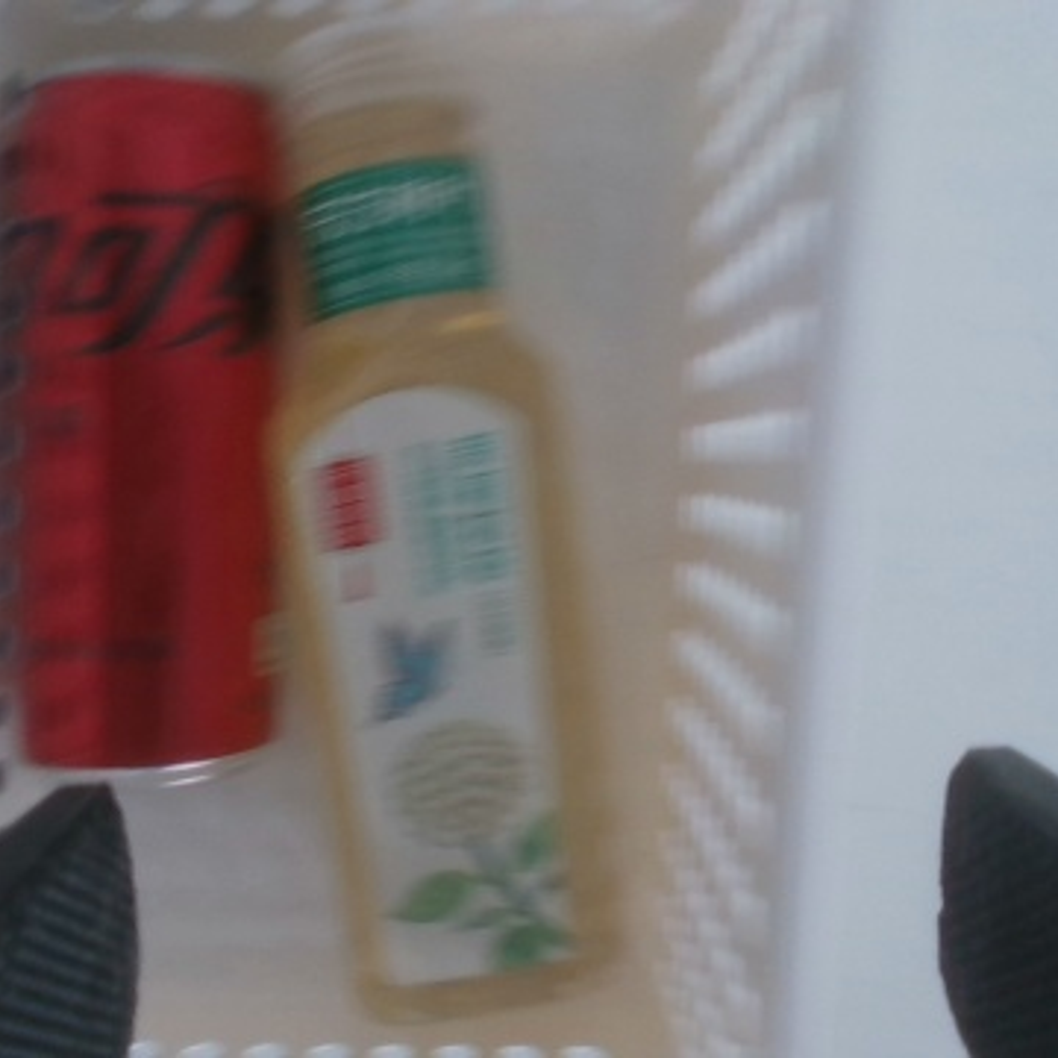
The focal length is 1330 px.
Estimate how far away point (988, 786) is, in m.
0.109
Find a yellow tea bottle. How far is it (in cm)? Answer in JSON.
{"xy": [436, 615], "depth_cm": 24.3}
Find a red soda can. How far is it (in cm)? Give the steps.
Location: (139, 442)
Opposite edges: (139, 69), (139, 765)
Apparent span = 765 - 69 = 696 px
Physical span: about 12.7 cm
Depth = focal length * physical span / apparent span = 1330 * 12.7 / 696 = 24.3 cm
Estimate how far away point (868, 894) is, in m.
0.313
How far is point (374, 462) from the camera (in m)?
0.241
